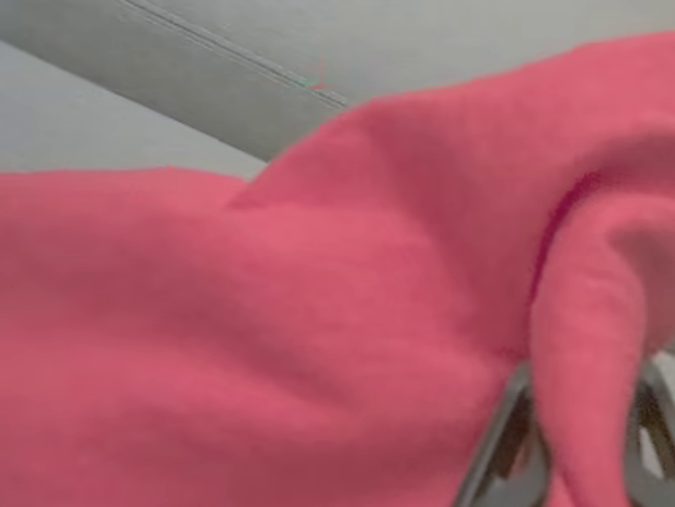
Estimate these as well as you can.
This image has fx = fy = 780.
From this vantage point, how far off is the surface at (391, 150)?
Estimated at 0.125m.
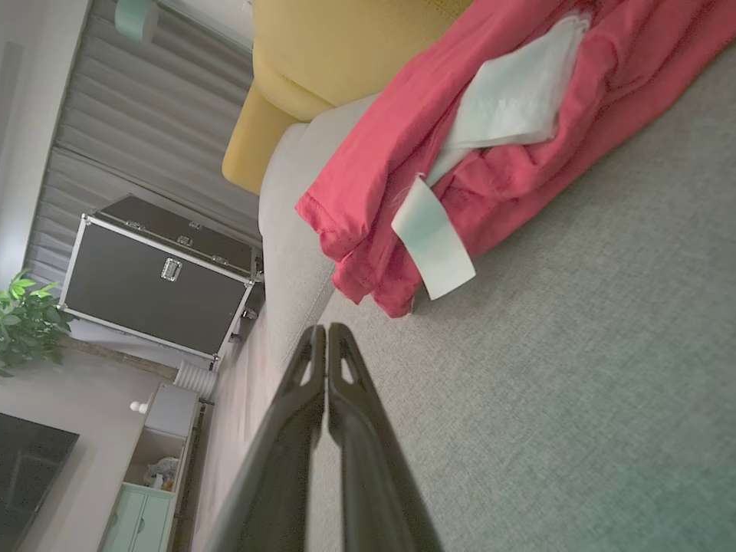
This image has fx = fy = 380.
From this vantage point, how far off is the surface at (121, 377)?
Estimated at 3.098m.
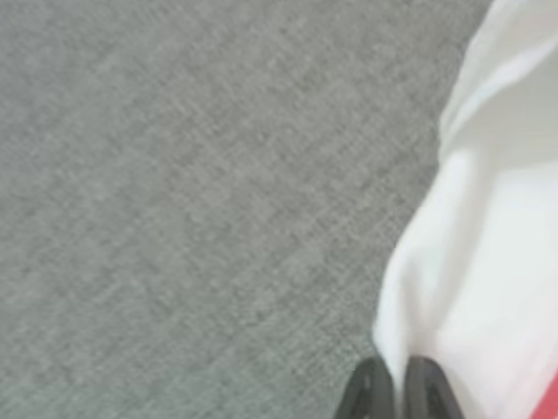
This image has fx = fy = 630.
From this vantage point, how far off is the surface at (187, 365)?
Estimated at 0.115m.
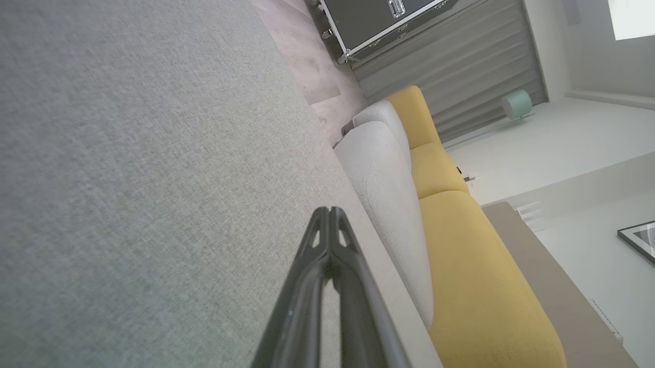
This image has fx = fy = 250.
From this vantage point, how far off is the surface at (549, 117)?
Estimated at 2.591m.
